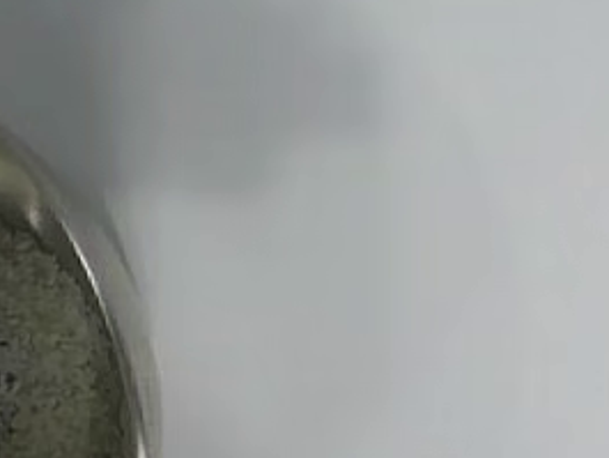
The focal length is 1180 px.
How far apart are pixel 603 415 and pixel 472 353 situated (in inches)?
1.47

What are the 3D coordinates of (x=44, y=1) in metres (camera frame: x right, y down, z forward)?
(-0.075, -0.066, 0.341)

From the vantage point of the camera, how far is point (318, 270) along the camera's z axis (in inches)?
13.05

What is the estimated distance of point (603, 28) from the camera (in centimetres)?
32.4

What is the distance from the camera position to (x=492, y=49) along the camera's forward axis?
0.33m

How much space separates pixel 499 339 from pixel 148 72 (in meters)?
0.12

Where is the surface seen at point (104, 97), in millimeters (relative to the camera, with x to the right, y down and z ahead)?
(-58, -38, 339)

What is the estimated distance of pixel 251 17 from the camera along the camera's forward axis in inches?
13.17

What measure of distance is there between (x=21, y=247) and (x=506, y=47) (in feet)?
0.47

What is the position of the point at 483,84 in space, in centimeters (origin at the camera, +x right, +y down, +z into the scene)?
(4.8, -3.9, 32.7)

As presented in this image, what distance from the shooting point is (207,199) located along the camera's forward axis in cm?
33.5

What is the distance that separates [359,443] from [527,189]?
0.273 ft

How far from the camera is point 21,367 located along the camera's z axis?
1.067 feet

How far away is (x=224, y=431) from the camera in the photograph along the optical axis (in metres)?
0.33

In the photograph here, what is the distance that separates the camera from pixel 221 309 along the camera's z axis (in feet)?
1.10

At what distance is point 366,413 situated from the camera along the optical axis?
32.9cm

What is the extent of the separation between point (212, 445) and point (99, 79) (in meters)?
0.11
